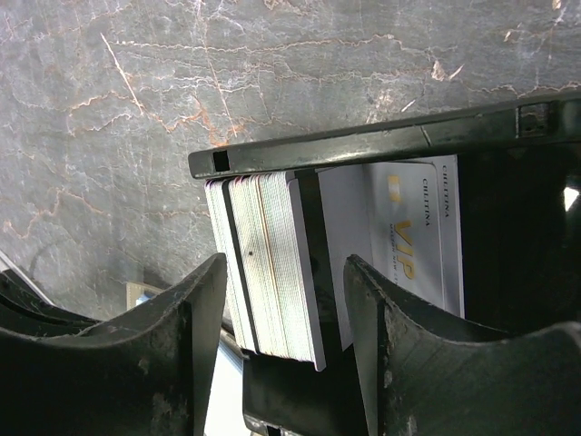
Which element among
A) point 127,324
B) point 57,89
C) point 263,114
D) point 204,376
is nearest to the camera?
point 127,324

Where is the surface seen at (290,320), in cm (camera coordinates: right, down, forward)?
(0.1, 4.4, 15.4)

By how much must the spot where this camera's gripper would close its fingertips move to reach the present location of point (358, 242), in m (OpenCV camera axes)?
(0.035, -0.006, 0.019)

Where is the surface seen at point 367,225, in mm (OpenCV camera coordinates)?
(38, 3, 174)

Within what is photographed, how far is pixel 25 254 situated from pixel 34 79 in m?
0.241

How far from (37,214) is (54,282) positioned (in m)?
0.087

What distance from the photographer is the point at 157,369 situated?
0.072m

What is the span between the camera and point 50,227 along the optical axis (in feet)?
1.289

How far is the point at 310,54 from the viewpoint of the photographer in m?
0.177

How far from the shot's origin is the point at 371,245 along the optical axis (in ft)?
0.583

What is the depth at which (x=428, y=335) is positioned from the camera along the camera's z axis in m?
0.065

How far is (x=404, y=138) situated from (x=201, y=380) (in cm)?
8.9

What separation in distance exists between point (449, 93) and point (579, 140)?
0.283ft

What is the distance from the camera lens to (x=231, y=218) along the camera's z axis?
0.155m

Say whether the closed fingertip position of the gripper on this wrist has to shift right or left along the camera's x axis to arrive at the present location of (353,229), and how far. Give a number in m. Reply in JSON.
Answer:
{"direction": "right", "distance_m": 0.032}

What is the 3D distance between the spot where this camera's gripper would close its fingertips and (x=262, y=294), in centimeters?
2.1

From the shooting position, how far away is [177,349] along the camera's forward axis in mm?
84

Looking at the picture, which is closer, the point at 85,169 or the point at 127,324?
the point at 127,324

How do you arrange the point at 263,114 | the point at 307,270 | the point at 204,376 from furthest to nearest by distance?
the point at 263,114 > the point at 307,270 > the point at 204,376

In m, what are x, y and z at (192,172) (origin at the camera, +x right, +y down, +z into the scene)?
(-0.035, -0.017, 0.131)

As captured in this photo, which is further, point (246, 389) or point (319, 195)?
point (246, 389)

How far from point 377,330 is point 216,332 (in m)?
0.061

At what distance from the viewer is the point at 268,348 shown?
16.7 cm

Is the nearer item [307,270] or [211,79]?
[307,270]

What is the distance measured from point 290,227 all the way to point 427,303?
0.062 metres

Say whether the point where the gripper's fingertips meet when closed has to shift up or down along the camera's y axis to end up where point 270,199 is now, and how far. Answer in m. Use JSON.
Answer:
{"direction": "up", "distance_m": 0.025}

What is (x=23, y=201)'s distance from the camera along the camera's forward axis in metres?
0.416
